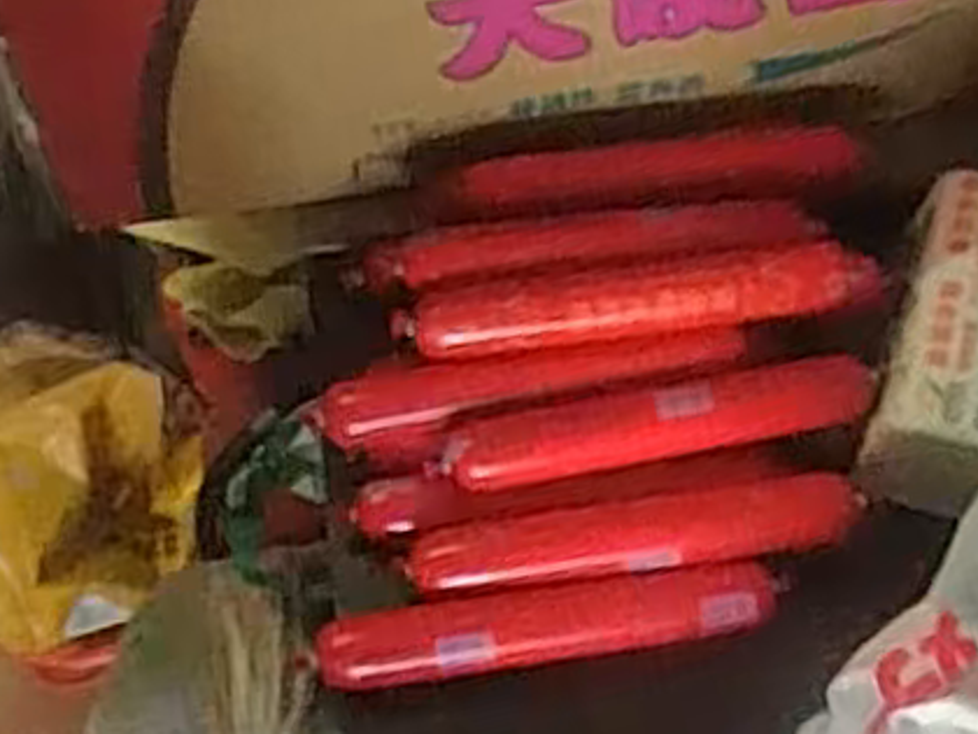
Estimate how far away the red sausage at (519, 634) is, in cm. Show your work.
Endpoints: (314, 658), (777, 588)
Physical size ≈ 17.1 cm
Size in the image = √((777 − 314)² + (658 − 588)²) = 468 px
Focal length ≈ 1560 px
Distance = focal length × physical size / size in the image = 1560 × 17.1 / 468 = 57.0 cm
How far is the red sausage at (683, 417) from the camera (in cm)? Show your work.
Endpoints: (439, 465), (877, 380)
Physical size ≈ 16.7 cm
Size in the image = √((877 − 439)² + (465 − 380)²) = 446 px
Distance = focal length × physical size / size in the image = 1560 × 16.7 / 446 = 58.4 cm
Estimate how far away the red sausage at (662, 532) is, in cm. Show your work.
Endpoints: (405, 569), (860, 504)
Physical size ≈ 17.0 cm
Size in the image = √((860 − 405)² + (569 − 504)²) = 460 px
Distance = focal length × physical size / size in the image = 1560 × 17.0 / 460 = 57.7 cm
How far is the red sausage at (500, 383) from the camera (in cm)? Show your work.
Endpoints: (324, 435), (745, 331)
Physical size ≈ 16.5 cm
Size in the image = √((745 − 324)² + (435 − 331)²) = 434 px
Distance = focal length × physical size / size in the image = 1560 × 16.5 / 434 = 59.3 cm
